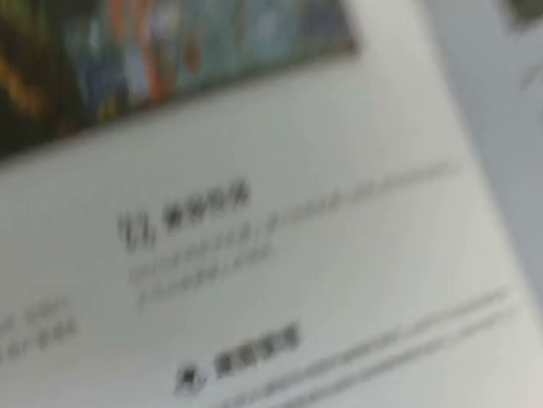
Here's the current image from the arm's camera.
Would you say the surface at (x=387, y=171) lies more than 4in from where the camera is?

Yes.

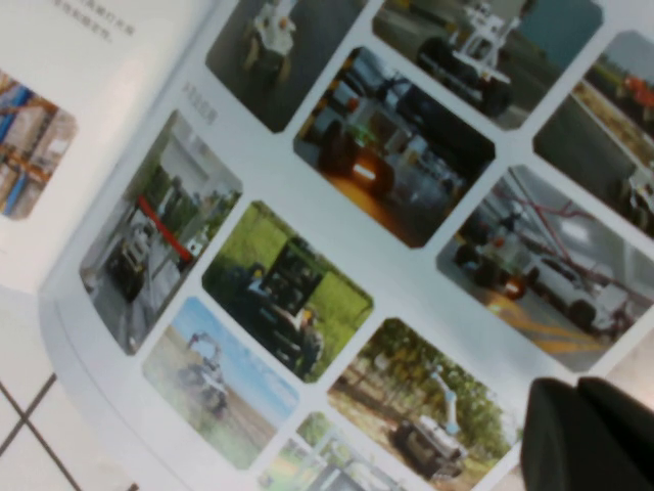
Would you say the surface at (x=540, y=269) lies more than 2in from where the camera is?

Yes.

